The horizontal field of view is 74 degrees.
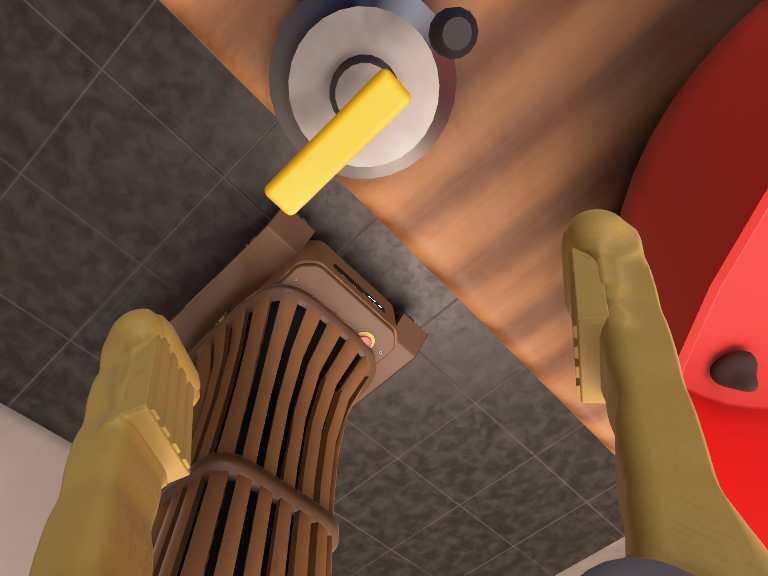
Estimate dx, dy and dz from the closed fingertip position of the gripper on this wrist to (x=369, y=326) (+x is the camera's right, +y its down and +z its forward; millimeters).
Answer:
(-26, 77, 946)

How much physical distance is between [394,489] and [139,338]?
5.249 feet

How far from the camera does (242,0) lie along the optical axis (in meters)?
0.256

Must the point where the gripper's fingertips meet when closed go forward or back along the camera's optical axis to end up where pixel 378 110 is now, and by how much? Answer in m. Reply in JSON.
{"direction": "forward", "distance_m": 0.054}

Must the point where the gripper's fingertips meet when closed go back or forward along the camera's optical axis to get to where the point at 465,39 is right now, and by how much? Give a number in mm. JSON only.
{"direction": "forward", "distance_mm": 34}

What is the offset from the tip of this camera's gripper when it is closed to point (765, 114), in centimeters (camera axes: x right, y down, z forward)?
(12.6, -6.0, 2.7)

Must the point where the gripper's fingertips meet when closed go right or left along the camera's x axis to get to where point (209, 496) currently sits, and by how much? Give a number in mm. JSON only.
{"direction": "left", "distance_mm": 223}

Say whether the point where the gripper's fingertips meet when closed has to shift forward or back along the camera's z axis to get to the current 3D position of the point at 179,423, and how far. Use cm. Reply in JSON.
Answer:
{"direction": "back", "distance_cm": 2.0}

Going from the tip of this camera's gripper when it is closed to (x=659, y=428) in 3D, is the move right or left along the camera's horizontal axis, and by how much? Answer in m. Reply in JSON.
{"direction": "right", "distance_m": 0.043}

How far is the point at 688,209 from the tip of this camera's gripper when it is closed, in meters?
0.138

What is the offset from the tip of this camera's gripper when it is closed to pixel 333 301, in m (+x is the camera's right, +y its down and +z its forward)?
(-0.100, 0.023, 0.913)

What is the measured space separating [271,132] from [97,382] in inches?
40.75

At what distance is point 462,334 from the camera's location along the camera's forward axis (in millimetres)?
1340

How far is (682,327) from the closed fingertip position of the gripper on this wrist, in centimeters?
10.6

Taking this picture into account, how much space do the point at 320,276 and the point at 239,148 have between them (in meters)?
0.335

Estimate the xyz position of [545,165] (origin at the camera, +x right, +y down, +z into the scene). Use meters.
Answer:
(0.096, -0.073, 0.304)

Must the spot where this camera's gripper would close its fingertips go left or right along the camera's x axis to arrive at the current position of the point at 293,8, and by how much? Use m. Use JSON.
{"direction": "left", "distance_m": 0.041}

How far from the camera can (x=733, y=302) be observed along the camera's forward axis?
0.348 m

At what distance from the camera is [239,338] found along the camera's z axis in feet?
3.166

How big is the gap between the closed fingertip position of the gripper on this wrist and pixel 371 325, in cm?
94.9
